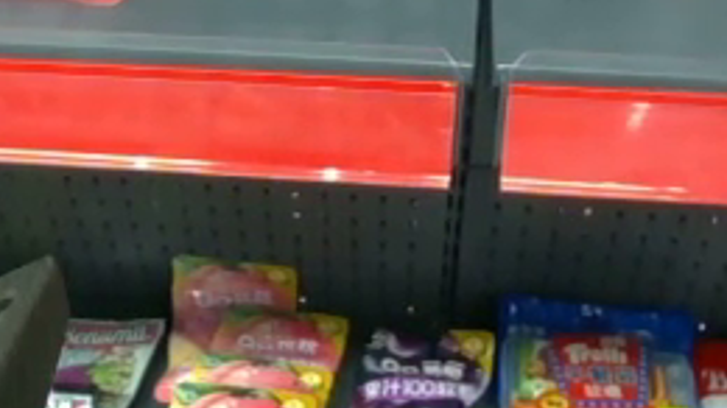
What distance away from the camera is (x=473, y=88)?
1.203 ft

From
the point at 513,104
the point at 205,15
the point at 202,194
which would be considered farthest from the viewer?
the point at 202,194

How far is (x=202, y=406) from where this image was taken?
0.683 metres

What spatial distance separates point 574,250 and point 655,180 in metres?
0.428

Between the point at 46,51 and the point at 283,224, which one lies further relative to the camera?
the point at 283,224

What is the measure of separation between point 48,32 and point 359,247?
0.442 meters

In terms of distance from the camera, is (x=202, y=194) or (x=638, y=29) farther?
(x=202, y=194)

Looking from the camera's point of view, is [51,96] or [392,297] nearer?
[51,96]

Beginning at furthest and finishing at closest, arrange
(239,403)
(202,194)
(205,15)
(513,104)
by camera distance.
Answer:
(202,194) > (239,403) > (205,15) > (513,104)

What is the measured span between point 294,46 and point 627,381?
1.489 feet

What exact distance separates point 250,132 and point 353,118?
40 millimetres

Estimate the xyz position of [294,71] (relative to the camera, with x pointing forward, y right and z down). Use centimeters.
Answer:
(35.5, -2.5, -4.8)

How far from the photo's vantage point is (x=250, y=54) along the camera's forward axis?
0.359 metres

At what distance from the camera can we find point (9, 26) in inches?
15.01

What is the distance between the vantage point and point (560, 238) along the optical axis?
0.763 meters

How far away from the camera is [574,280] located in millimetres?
782

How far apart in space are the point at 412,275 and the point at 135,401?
25.3 centimetres

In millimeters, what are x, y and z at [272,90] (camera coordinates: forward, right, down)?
(355, -33, -41)

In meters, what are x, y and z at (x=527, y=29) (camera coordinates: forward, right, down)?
(0.380, 0.065, -0.067)

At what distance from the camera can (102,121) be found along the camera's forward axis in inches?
14.37

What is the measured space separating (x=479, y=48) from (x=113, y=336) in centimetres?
50.2

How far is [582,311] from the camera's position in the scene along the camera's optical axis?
0.764 metres

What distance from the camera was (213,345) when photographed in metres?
0.762
